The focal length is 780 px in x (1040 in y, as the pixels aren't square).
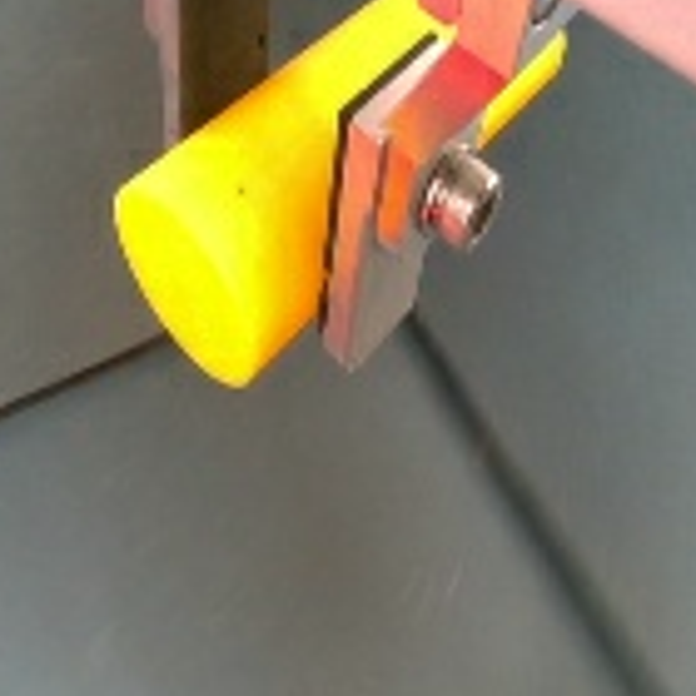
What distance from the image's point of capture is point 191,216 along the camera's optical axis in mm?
121

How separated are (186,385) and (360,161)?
0.241m

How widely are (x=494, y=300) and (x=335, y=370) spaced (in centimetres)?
7.3

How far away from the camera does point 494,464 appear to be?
34.7cm

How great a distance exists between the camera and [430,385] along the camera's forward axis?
362mm

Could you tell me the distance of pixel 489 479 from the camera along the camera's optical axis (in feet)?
1.123

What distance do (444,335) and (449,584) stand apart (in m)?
0.087

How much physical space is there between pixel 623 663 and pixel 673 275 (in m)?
0.113

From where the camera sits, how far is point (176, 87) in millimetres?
136

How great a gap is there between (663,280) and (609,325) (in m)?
0.023

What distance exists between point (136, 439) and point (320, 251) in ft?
0.693

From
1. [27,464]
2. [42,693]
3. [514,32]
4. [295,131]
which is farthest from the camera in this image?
[27,464]

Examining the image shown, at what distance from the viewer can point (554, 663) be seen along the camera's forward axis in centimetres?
30.6

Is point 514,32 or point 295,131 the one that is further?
point 295,131

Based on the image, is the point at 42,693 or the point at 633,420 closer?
the point at 42,693

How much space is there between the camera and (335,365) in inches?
14.09

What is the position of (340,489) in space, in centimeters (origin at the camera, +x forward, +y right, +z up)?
(32.7, -0.4, -4.5)

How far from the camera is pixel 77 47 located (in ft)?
1.020

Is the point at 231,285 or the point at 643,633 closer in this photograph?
the point at 231,285

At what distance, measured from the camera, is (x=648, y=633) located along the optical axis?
30.2cm

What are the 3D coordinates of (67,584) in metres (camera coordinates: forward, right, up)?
(0.285, -0.108, -0.068)

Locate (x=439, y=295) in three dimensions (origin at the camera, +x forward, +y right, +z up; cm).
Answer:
(36.4, 4.0, 1.7)

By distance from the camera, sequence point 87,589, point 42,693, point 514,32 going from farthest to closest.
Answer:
point 87,589 > point 42,693 > point 514,32
